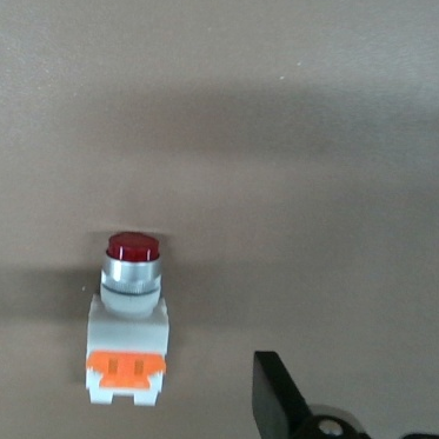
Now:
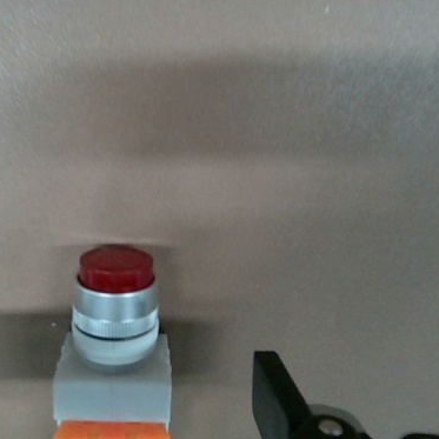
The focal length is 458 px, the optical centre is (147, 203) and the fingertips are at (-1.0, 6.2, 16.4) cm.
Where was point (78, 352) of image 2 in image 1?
[104, 302]
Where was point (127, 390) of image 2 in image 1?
[137, 330]
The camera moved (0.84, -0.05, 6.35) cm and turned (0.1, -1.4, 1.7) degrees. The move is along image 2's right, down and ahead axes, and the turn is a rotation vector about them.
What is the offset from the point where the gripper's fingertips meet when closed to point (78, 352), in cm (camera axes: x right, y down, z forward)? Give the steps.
Same point in image 1: (104, 302)
Lens distortion: small
Without the rotation = (104, 302) rotated by (-0.1, 1.4, -1.7) degrees = (118, 304)
Parallax in y = 304 - 352 = -48 px
Pixels from centre = 304 - 203 = 101 px
Depth = (focal length * move down - pixels from centre * move ahead) / parallax = (458 * (-0.05) - 101 * 6.35) / (-48) = (-22.9 - 641.35) / (-48) = -664.25 / (-48) = 13.8 cm
Right of the camera = (x - centre x) * depth / focal length = (78 - 147) * 13.8 / 458 = -2.1 cm
Down from the camera = (y - centre y) * depth / focal length = (352 - 203) * 13.8 / 458 = 4.5 cm
Offset = (right, down, depth) - fingertips = (-2.1, 4.5, 13.8) - (-1.0, 6.2, 16.4) = (-1.1, -1.7, -2.6) cm
If I closed now, would that point be between the fingertips? no
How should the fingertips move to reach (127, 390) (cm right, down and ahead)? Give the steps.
Same point in image 1: (137, 330)
Lens distortion: small
Without the rotation = (137, 330) rotated by (-0.1, 1.4, -1.7) degrees = (152, 331)
Parallax in y = 331 - 390 = -59 px
Pixels from centre = 331 - 203 = 128 px
Depth = (focal length * move down - pixels from centre * move ahead) / parallax = (458 * (-0.05) - 128 * 6.35) / (-59) = (-22.9 - 812.8) / (-59) = -835.7 / (-59) = 14.2 cm
Right of the camera = (x - centre x) * depth / focal length = (127 - 147) * 14.2 / 458 = -0.6 cm
Down from the camera = (y - centre y) * depth / focal length = (390 - 203) * 14.2 / 458 = 5.8 cm
Offset = (right, down, depth) - fingertips = (-0.6, 5.8, 14.2) - (-1.0, 6.2, 16.4) = (0.4, -0.4, -2.2) cm
If I closed now, would that point be between the fingertips? yes
